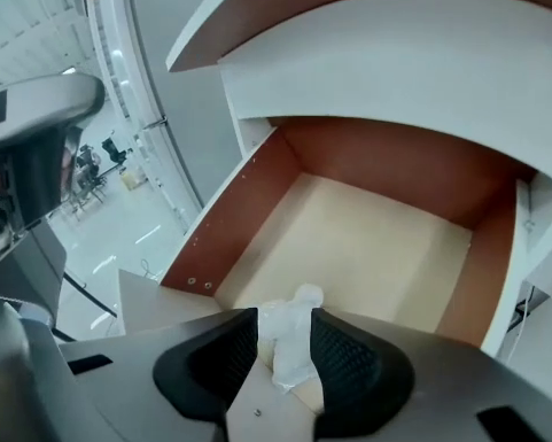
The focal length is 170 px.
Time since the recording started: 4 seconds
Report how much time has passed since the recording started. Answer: 4 seconds have passed since the recording started.
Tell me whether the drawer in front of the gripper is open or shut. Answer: It is open.
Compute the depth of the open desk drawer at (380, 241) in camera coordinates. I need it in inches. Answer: 7.7 inches
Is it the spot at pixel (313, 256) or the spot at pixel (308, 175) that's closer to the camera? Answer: the spot at pixel (313, 256)
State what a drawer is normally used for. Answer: A drawer is normally used for storing things.
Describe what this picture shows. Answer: A robot gripper with black fingertips holds a crumpled white item in front of a drawer with reddish-brown inner sides and a pale bottom, with a bright room in the background.
